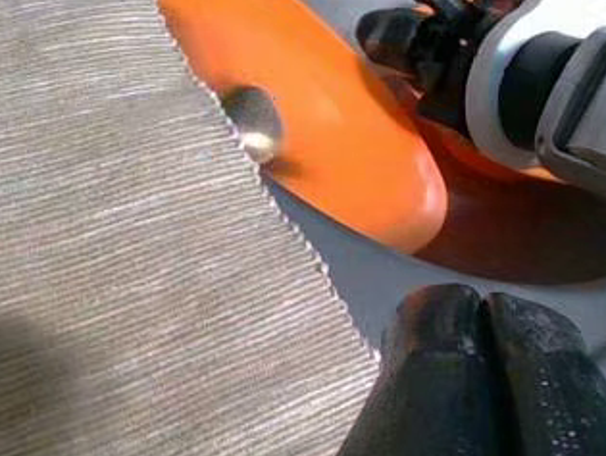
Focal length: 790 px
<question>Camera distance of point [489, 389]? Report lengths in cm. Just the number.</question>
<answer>7.3</answer>
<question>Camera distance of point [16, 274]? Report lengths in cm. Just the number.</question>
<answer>14.5</answer>
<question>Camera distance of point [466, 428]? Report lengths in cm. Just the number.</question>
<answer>6.5</answer>
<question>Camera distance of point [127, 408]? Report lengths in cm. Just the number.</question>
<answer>13.6</answer>
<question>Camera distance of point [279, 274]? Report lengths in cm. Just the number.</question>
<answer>16.6</answer>
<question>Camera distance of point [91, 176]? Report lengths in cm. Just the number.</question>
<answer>16.4</answer>
